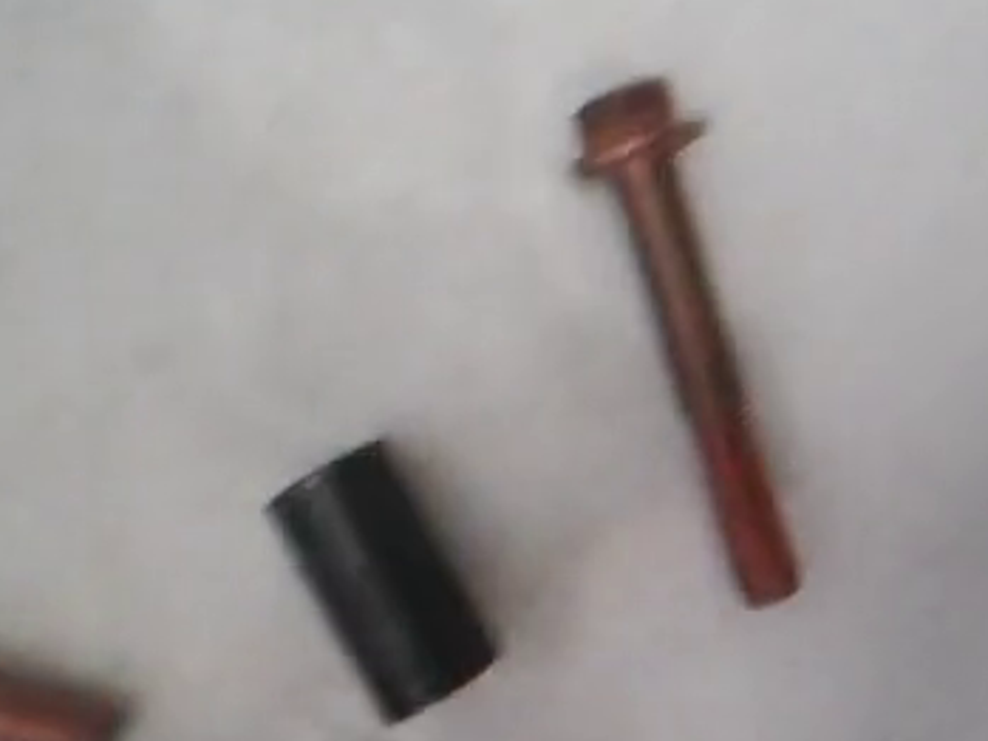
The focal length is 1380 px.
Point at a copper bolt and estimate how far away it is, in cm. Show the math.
Location: (632, 131)
Endpoints: (626, 86), (731, 564)
Size in the image = √((731 − 626)² + (564 − 86)²) = 489 px
Actual size ≈ 7.3 cm
Distance from the camera = focal length × actual size / size in the image = 1380 × 7.3 / 489 = 20.6 cm
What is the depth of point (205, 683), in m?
0.20
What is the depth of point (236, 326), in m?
0.20
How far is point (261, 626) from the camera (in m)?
0.20
